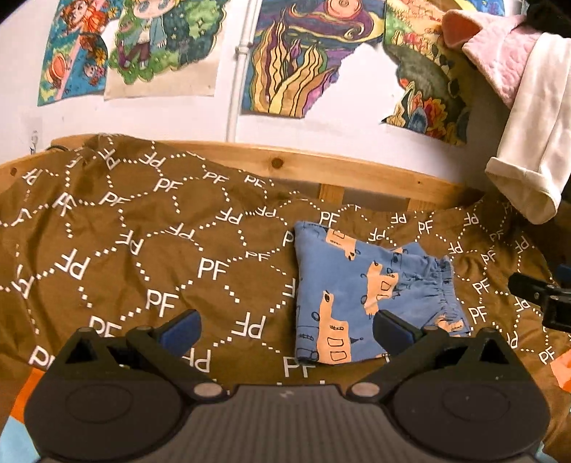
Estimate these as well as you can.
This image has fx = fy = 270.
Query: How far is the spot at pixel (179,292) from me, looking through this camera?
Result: Around 26.1 cm.
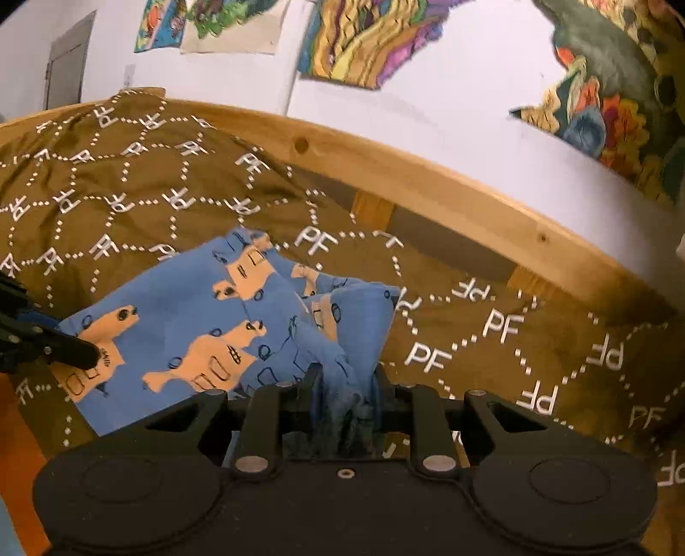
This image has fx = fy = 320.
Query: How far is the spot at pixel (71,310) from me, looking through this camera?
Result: Around 22.3 cm.
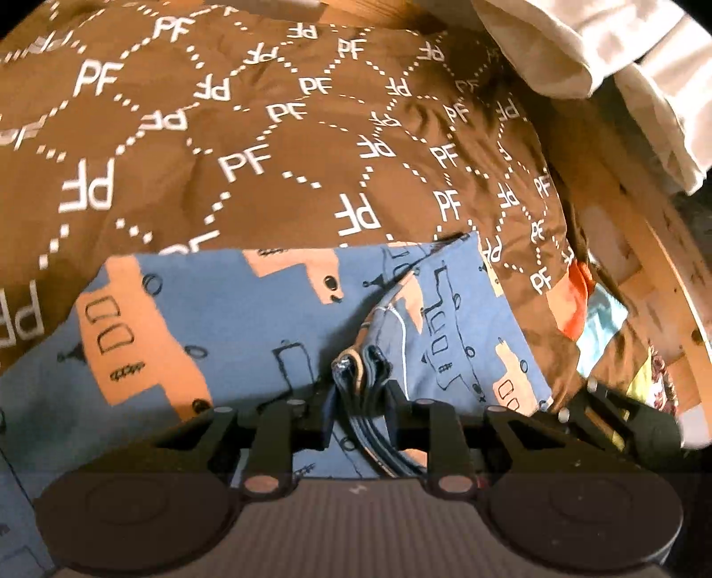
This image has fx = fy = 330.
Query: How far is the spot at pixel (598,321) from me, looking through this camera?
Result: Around 33.1 cm.
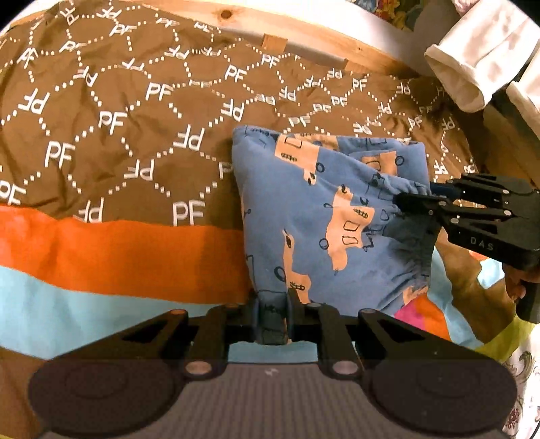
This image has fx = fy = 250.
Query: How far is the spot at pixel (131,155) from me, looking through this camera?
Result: Around 23.3 cm.
